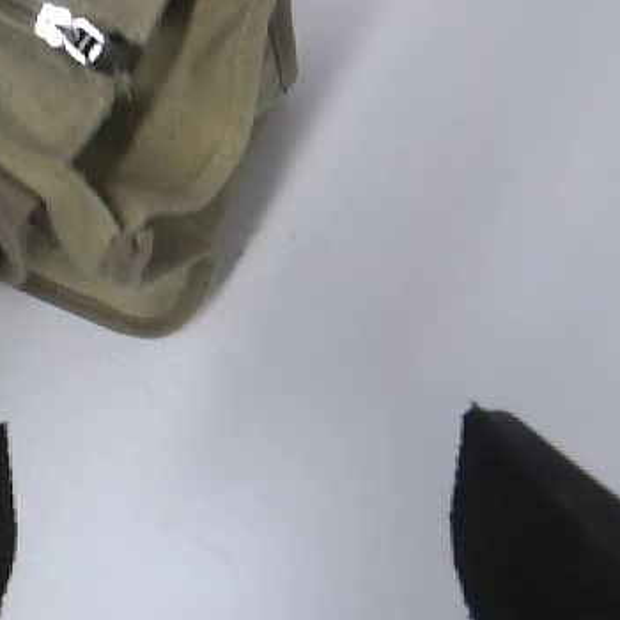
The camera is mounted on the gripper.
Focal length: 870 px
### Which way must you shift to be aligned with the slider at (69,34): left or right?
It's left for the slider at (69,34).

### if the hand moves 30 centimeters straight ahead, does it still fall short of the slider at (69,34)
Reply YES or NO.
NO.

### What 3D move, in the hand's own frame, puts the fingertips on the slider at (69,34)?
You'd move 4.1 centimeters left, 4.3 centimeters up and 14.3 centimeters forward.

